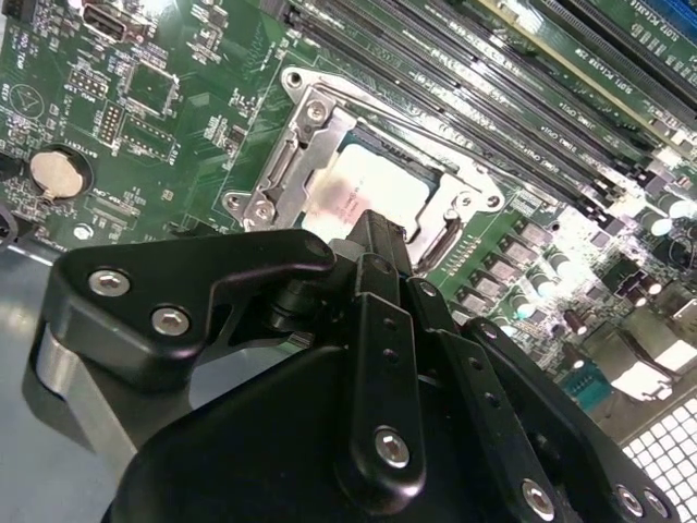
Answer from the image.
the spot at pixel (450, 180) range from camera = 17.1 centimetres
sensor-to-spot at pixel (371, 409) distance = 6.9 centimetres
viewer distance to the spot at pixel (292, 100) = 16.4 centimetres
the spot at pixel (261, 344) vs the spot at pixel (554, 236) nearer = the spot at pixel (261, 344)
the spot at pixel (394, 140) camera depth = 16.8 centimetres
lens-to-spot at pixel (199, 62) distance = 15.8 centimetres
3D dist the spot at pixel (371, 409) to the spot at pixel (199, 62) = 14.4 centimetres
